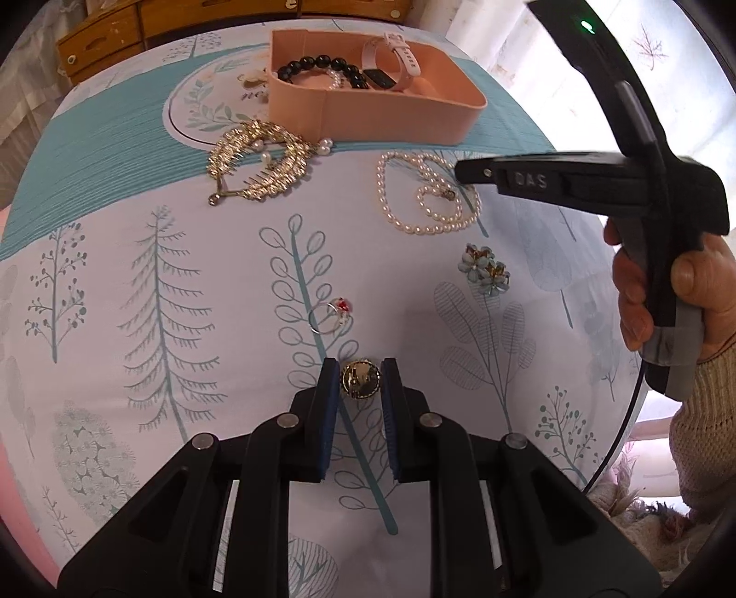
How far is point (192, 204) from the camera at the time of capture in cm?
15.1

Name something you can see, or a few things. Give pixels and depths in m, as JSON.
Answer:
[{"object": "cloth-covered worktop", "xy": [138, 285], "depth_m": 0.128}, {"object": "gold hair comb", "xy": [258, 161], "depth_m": 0.170}]

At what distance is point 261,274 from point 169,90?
245 millimetres

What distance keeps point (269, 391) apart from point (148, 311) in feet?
0.271

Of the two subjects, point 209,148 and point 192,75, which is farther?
point 192,75

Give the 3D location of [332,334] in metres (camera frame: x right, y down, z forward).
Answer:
(-0.015, 0.023, 0.143)

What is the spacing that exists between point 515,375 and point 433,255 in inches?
3.73

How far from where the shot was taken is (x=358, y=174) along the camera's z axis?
0.181 meters

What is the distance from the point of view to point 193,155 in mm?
163

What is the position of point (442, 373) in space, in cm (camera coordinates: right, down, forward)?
(4.5, 4.6, 14.8)

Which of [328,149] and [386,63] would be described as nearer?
[328,149]

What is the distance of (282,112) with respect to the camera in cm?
15.9

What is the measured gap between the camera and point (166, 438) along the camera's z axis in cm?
10.6

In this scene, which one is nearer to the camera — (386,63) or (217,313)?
(217,313)

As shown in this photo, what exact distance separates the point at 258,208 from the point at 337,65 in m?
0.175

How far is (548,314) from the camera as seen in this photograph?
177 mm

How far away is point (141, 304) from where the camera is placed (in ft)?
0.412

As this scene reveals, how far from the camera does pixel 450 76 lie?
0.214 metres
